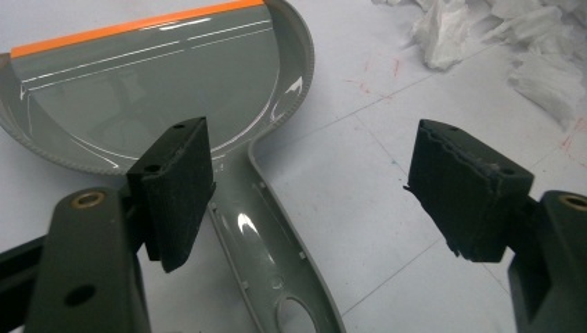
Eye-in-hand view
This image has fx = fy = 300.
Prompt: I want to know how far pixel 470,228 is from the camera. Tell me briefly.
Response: The depth of pixel 470,228 is 80 millimetres.

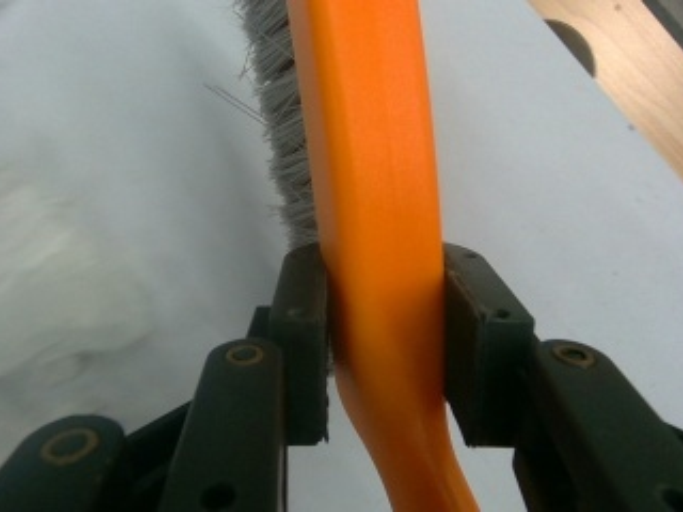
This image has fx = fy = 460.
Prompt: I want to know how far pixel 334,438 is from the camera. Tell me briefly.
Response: The depth of pixel 334,438 is 175 millimetres.

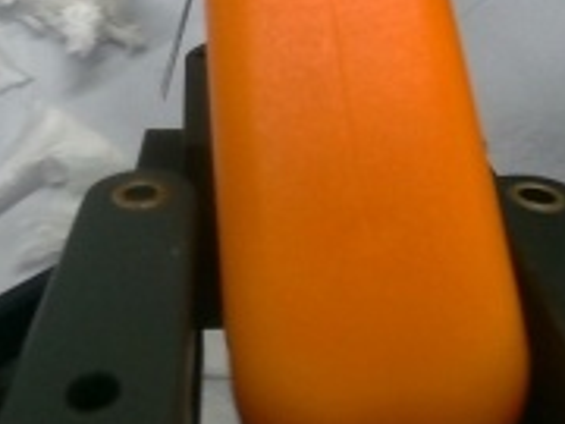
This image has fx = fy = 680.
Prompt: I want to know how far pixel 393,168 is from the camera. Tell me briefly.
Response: The depth of pixel 393,168 is 71 millimetres.

